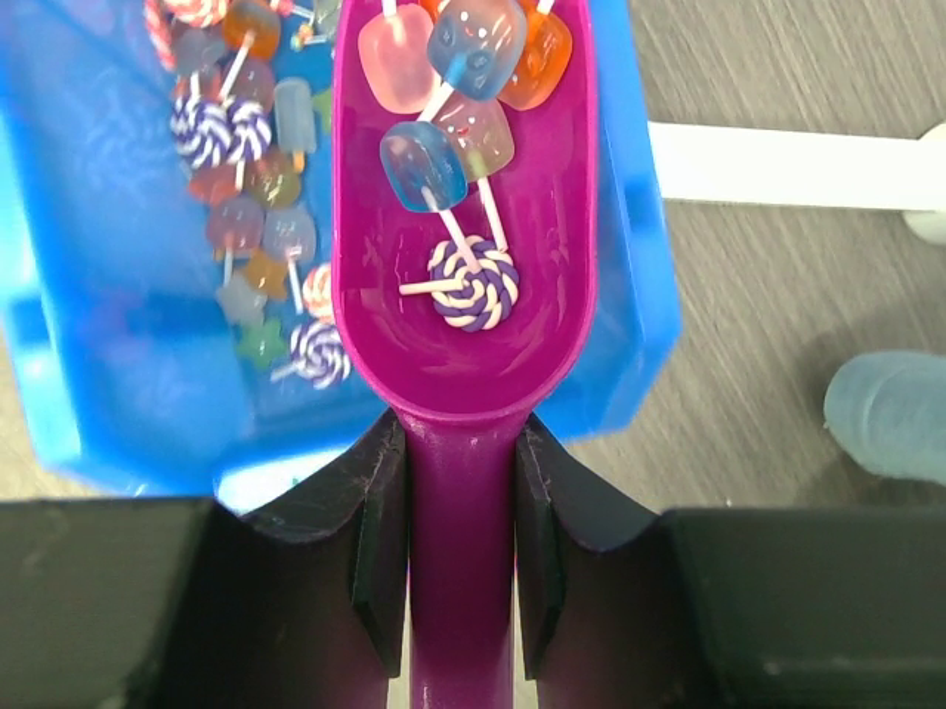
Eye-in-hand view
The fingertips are 5 in off the table.
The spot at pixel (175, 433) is 4 in above the table.
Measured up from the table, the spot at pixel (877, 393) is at 2 in.
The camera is 10 in above the table.
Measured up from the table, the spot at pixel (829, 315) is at 0 in.
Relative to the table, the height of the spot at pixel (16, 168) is 5 in.
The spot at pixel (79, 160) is 4 in above the table.
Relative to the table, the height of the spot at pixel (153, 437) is 4 in.
